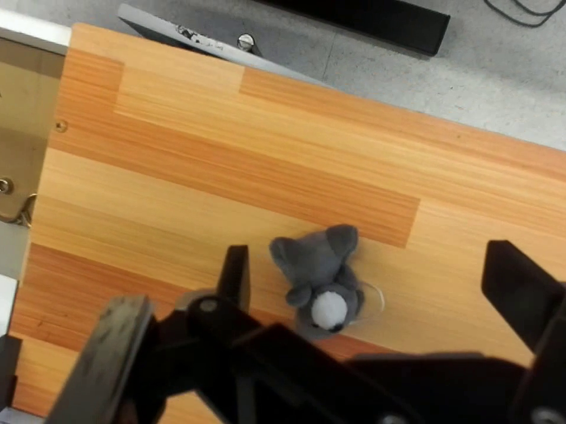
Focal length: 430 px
Prompt: Locate a grey plush toy with one point.
Response: (312, 262)

Prompt: Camera-to-spot at (410, 222) range (inches)?
Response: 9.5 inches

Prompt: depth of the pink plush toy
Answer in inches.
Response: Not found

Prompt: distance the spot at (296, 85) and the spot at (208, 205)
Answer in inches.
Response: 3.4 inches

